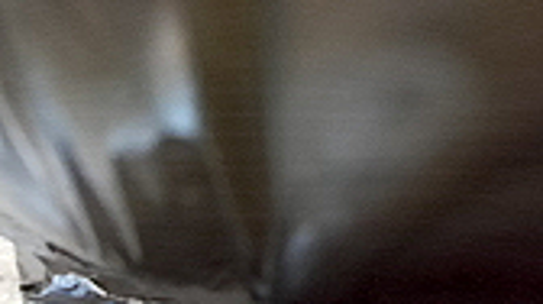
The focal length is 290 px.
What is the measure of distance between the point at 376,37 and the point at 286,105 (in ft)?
0.098

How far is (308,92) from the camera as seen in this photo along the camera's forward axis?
65 millimetres

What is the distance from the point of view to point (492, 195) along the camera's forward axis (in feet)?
0.238

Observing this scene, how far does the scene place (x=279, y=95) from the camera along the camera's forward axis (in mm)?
70

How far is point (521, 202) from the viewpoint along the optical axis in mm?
65

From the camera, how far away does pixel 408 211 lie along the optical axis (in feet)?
0.244

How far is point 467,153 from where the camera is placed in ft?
0.168

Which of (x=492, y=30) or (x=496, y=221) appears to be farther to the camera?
(x=496, y=221)

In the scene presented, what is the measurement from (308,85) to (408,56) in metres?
0.021

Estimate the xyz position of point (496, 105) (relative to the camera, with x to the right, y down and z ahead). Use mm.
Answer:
(36, -8, 47)

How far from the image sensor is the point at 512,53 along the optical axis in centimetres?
4.4

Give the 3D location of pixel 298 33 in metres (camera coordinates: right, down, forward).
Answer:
(0.005, -0.020, 0.049)

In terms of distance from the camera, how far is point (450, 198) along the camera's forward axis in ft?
0.240

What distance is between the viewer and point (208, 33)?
0.062 metres

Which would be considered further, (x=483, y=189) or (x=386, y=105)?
(x=483, y=189)

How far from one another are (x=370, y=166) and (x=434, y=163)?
16 millimetres

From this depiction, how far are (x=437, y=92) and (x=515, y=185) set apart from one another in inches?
1.44

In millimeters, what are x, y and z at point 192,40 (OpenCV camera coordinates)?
(-17, -24, 63)

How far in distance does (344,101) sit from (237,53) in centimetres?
2.6

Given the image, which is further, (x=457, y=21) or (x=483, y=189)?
(x=483, y=189)
